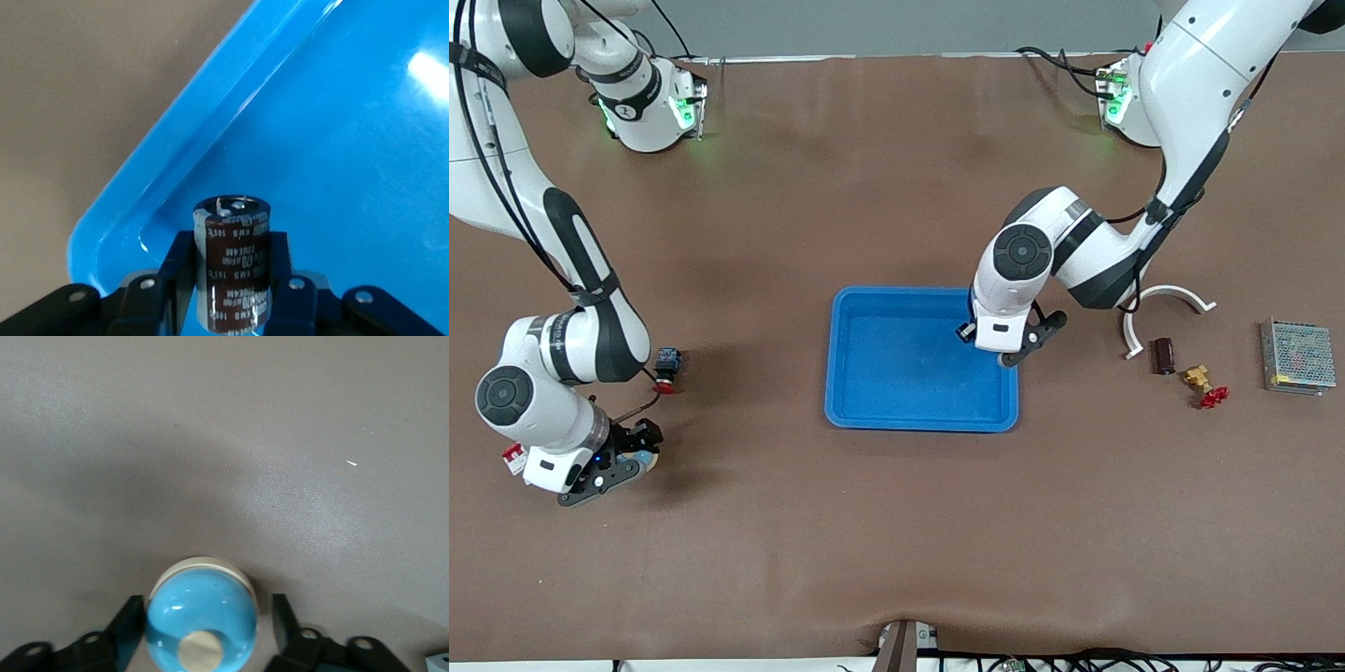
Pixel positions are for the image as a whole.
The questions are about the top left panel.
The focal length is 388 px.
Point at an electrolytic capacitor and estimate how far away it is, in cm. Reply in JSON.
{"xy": [232, 287], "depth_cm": 14.0}
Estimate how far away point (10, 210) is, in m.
0.21
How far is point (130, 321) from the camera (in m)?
0.09
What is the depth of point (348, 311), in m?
0.11
